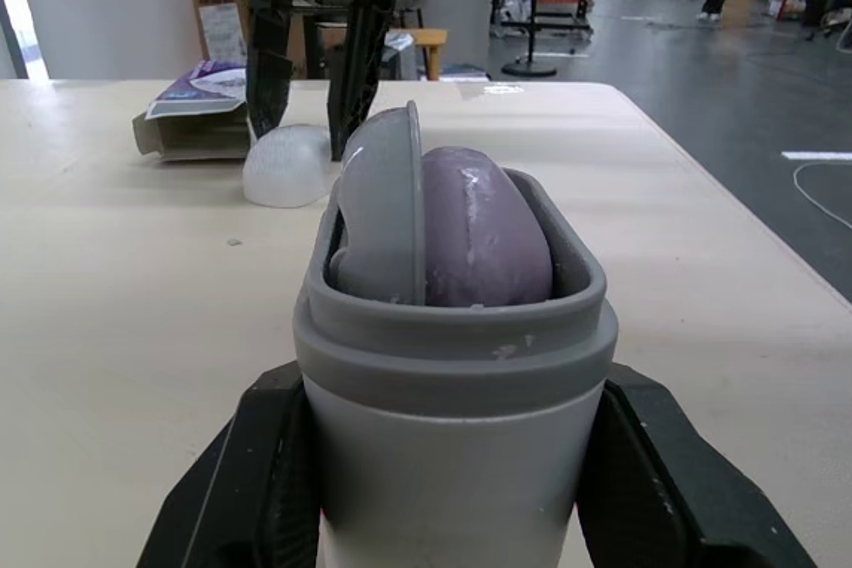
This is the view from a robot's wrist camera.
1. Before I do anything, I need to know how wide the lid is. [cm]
Around 4.5 cm across.
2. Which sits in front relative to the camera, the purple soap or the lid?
the purple soap
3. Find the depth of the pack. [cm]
Looks like 33.3 cm.
